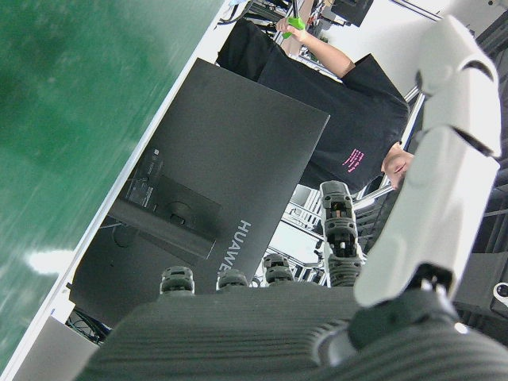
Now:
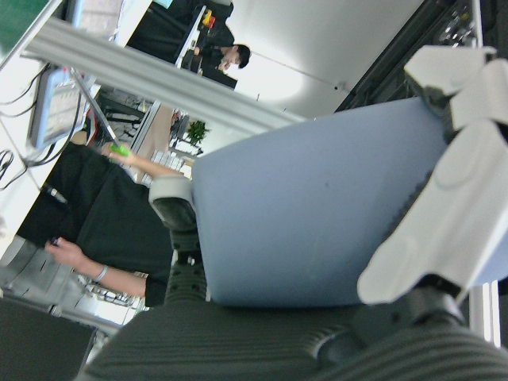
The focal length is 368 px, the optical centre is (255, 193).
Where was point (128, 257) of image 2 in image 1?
hidden
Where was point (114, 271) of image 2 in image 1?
hidden
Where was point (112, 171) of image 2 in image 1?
[273, 50]
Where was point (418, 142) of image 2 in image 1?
out of view
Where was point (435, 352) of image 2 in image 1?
on the gripper
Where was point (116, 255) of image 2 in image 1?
hidden
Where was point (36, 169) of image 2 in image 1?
[222, 28]
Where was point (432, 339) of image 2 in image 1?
on the gripper
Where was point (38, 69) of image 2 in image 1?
out of view
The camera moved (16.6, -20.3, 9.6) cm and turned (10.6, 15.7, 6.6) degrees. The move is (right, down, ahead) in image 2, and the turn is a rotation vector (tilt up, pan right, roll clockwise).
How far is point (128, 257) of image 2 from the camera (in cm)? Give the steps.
In image 1: hidden, so can't triangulate
Estimated depth ≈ 137.7 cm
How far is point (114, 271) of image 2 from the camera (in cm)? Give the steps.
In image 1: hidden, so can't triangulate
Estimated depth ≈ 138.0 cm
